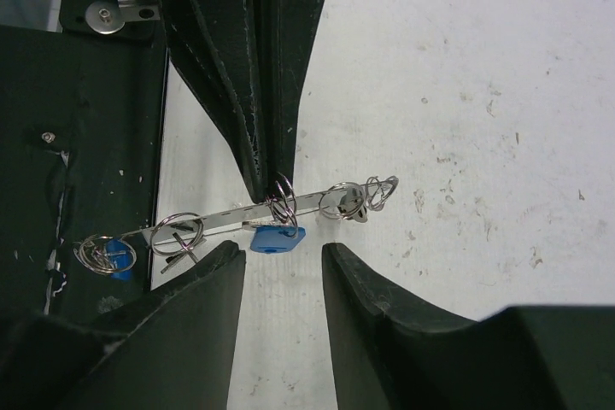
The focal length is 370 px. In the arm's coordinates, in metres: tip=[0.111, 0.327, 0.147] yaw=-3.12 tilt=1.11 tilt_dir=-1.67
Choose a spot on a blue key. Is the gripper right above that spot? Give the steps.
Blue key: at (272, 241)
Going straight down, the gripper lands at: (272, 254)
Error right in the image ~ -0.001 m
Error up in the image ~ 0.005 m
Image right, in the arm's axes = (cos(yaw), sin(yaw)) = (cos(-3.12), sin(-3.12)) = (-1.000, -0.022)
Image up, in the arm's axes = (-sin(yaw), cos(yaw)) = (0.022, -1.000)
Move = error right * image right + error up * image up = -0.001 * (-1.000, -0.022) + 0.005 * (0.022, -1.000) = (0.001, -0.005) m
New position = tip + move = (0.111, 0.327) + (0.001, -0.005) = (0.112, 0.322) m
Length of the move = sqrt(0.001**2 + (-0.005)**2) = 0.005 m
Lined up (within 0.02 m)? 0.005 < 0.02, so yes
